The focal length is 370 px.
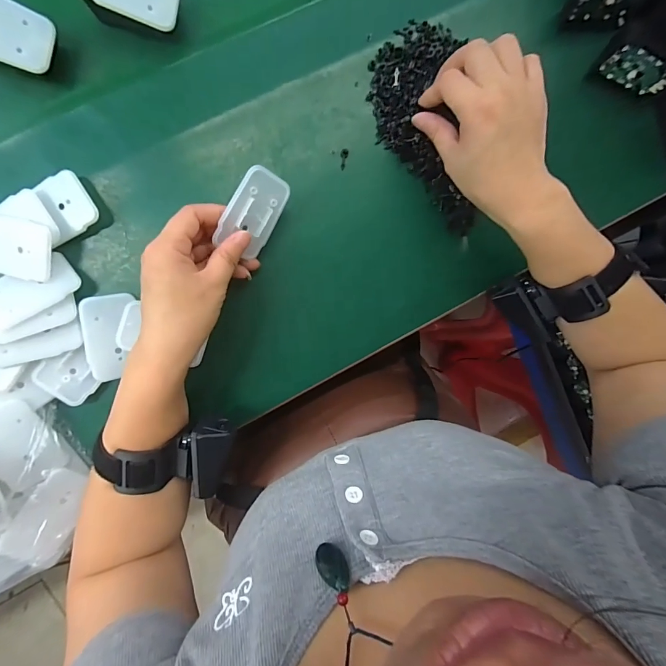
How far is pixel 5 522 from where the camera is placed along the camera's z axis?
0.915 ft

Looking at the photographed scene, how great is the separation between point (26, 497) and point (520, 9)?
1.967 feet

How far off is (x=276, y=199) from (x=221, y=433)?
0.188 meters

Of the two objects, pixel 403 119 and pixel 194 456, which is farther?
pixel 403 119

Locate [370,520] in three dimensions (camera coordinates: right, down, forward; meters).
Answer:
(0.023, 0.116, 0.230)

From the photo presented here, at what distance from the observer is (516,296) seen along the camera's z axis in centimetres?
32.7

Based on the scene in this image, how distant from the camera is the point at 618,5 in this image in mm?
329

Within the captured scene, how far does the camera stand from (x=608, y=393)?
1.022ft

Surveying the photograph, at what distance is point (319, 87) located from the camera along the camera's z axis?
31.8cm

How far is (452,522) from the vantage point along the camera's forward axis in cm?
21.5

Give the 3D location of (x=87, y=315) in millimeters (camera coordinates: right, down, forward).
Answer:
(-199, -14, 293)

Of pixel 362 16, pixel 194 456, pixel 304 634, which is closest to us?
pixel 304 634

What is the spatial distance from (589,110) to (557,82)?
0.051 m

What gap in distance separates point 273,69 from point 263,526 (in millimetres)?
359

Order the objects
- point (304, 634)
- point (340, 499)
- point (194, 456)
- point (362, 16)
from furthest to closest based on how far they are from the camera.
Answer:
point (362, 16), point (194, 456), point (340, 499), point (304, 634)

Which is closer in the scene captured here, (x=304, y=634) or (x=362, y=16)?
(x=304, y=634)

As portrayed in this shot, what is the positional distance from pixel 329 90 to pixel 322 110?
18 mm

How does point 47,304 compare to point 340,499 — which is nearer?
point 340,499

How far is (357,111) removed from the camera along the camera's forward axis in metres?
0.327

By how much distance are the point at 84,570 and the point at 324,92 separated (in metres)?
0.430

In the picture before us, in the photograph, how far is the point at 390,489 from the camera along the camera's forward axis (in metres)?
0.247

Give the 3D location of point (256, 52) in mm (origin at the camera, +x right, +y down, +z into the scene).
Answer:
(-64, -235, 301)

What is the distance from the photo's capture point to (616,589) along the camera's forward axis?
6.37 inches
